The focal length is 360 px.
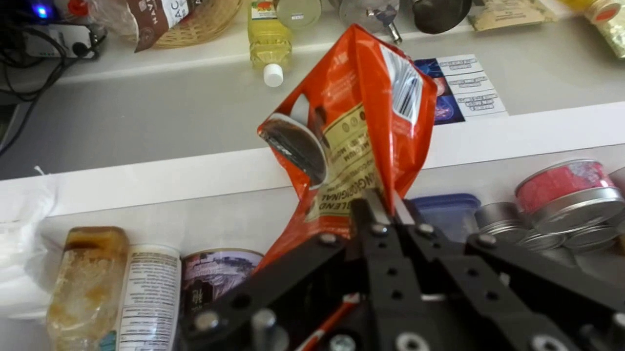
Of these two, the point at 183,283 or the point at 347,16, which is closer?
the point at 183,283

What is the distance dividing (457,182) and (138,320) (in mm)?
282

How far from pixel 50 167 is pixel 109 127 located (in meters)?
0.10

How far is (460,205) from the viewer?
0.30 metres

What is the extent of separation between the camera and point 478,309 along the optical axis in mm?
85

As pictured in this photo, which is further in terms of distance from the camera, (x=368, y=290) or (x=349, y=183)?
(x=349, y=183)

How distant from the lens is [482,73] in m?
0.60

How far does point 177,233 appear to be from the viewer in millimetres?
313

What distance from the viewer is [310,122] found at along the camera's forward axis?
17.5 centimetres

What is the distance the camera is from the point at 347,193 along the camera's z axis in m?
0.17

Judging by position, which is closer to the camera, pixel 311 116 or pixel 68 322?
pixel 311 116

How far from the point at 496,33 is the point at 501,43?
0.03m

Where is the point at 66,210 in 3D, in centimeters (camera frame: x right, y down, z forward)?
(-18.4, 2.5, 26.9)

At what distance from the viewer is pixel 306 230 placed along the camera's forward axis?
17.6 centimetres

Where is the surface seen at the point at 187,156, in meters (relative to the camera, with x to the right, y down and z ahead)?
(-0.188, -0.031, 0.536)

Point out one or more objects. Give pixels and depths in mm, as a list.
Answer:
- bottom shelf (147,181): 276 mm
- blue-lidded container (447,212): 304 mm

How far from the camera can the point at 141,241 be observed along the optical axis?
0.32 meters

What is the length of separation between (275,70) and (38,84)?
405mm
